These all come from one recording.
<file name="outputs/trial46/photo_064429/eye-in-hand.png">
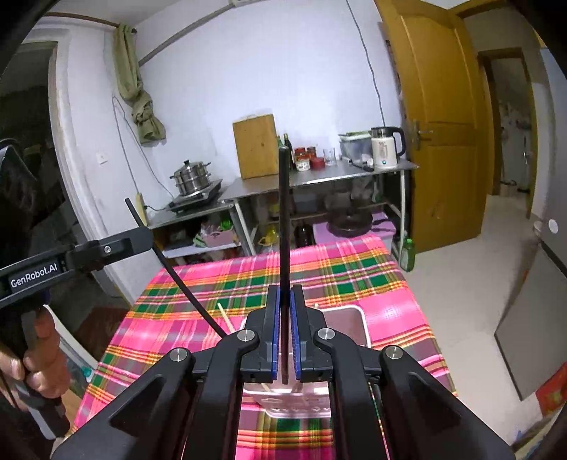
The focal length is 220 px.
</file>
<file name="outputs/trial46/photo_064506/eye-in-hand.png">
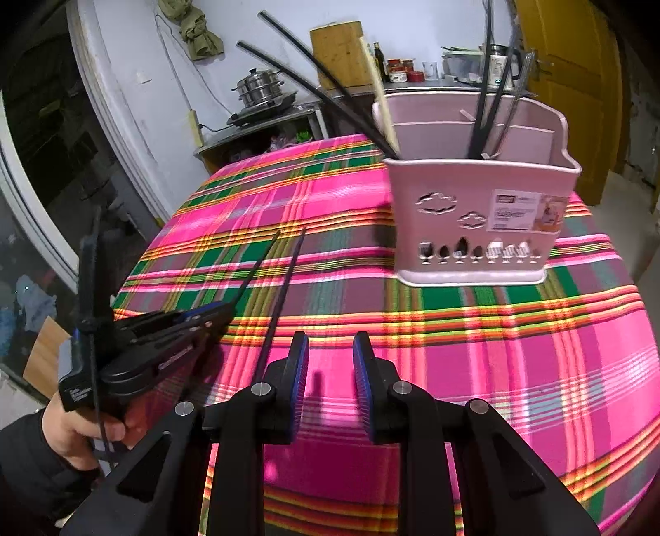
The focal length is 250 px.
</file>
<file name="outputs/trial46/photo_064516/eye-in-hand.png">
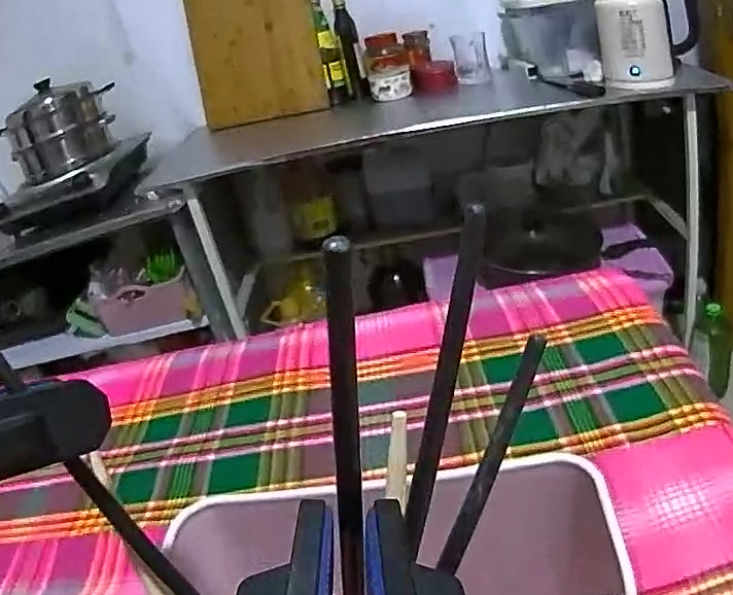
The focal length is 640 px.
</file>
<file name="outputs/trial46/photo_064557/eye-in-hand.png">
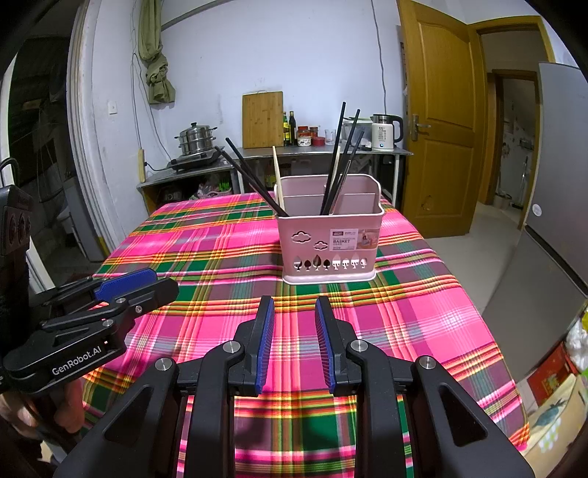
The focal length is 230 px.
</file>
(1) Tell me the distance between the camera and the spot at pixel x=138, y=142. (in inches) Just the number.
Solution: 46.4
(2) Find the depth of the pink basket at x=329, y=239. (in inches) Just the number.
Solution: 11.9
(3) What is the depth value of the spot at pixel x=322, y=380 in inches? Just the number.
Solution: 8.2
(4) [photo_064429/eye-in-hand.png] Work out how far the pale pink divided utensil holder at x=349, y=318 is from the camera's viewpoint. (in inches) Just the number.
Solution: 9.9
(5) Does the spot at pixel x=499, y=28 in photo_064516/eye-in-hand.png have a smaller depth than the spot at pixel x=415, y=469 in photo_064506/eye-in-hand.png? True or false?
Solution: false
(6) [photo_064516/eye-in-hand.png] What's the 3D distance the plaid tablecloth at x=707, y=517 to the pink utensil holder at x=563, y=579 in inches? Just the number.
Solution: 6.0
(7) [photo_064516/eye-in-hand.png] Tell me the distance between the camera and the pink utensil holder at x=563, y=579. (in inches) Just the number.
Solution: 8.4
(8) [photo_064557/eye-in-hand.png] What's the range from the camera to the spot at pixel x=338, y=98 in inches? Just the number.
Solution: 56.5
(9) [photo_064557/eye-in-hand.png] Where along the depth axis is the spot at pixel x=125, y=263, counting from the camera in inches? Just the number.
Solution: 16.5
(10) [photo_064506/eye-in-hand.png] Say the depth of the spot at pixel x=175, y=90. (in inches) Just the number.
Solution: 36.7
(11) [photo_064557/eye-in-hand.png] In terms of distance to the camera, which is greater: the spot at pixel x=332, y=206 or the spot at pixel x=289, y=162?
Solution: spot at pixel x=289, y=162
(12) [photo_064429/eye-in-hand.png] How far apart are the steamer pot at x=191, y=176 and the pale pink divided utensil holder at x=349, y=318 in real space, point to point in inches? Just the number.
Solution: 53.8
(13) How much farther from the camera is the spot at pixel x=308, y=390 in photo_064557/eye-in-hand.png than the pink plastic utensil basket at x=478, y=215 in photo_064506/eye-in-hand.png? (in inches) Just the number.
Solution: 2.1
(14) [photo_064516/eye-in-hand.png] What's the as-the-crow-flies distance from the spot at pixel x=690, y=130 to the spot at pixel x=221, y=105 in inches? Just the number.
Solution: 42.7
